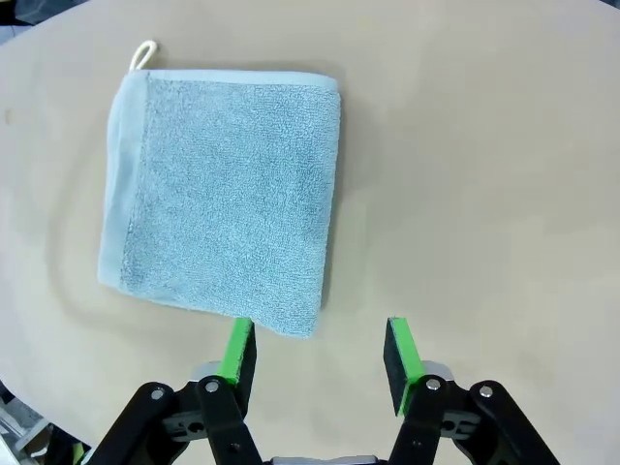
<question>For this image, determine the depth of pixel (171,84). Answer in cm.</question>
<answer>22.5 cm</answer>
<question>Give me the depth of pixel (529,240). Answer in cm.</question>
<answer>20.9 cm</answer>
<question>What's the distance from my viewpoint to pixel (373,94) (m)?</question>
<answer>0.207 m</answer>
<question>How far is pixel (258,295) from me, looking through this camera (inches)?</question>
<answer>10.1 in</answer>
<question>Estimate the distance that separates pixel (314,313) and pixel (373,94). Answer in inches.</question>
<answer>6.1 in</answer>
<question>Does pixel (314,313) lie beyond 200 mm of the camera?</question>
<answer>Yes</answer>
